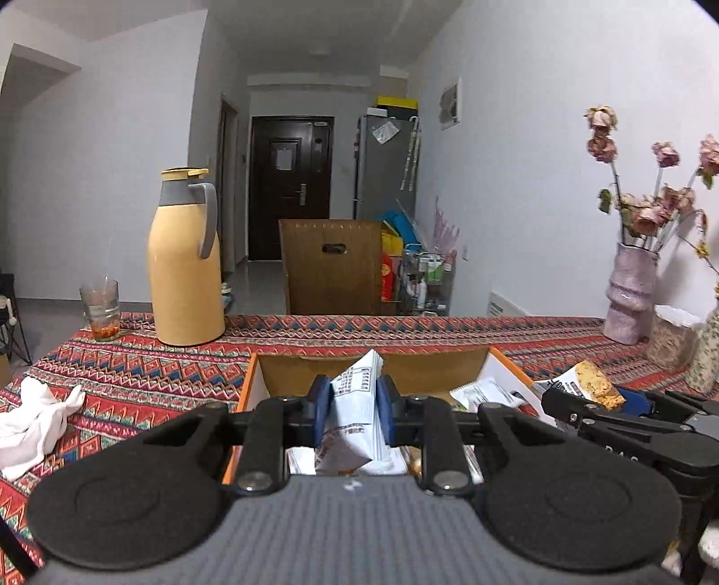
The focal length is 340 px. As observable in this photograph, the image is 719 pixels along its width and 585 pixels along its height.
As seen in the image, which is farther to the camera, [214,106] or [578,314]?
[214,106]

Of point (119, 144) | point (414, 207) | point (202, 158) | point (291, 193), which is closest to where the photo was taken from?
point (119, 144)

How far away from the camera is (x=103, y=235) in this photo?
233.4 centimetres

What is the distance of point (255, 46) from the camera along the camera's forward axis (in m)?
2.843

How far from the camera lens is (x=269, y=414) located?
0.091 meters

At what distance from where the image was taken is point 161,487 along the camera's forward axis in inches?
1.96

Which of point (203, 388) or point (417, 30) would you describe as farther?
point (417, 30)

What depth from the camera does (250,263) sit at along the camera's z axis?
4.458 m

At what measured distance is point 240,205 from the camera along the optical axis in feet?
13.971

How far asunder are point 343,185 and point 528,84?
366.5cm

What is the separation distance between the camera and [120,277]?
2.478m

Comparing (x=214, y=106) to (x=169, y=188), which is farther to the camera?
(x=214, y=106)

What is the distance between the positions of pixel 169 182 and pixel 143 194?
241.6cm

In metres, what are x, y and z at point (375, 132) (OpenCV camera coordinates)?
(0.195, -1.541, 2.805)

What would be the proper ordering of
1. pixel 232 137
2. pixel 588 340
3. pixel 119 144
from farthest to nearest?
pixel 232 137 → pixel 119 144 → pixel 588 340

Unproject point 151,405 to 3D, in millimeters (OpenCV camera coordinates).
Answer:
(-269, 138, 372)

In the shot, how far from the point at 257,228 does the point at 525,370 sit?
460.4cm

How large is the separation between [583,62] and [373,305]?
4.201ft

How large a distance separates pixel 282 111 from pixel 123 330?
4529mm

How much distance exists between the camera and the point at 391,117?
282.5cm

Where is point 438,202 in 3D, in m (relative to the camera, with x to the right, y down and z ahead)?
(0.641, -0.748, 2.433)

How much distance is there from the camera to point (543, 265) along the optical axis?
1.205 m

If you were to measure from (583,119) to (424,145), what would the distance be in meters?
2.011
